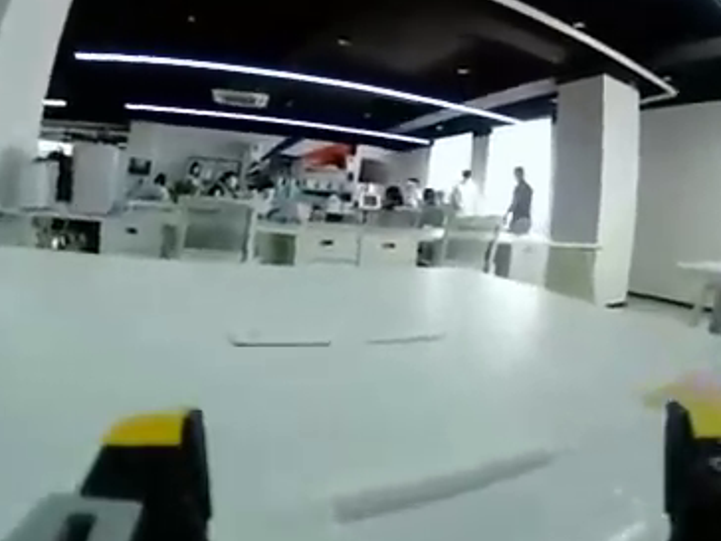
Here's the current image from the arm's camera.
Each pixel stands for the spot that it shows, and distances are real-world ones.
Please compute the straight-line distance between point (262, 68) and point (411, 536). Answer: ~526.3 cm
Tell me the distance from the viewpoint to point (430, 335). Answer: ~59.6 cm
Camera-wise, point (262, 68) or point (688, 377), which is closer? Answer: Point (688, 377)
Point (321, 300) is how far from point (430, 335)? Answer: ~25.1 cm
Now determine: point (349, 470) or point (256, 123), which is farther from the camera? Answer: Point (256, 123)
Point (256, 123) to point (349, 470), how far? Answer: ~594.8 cm
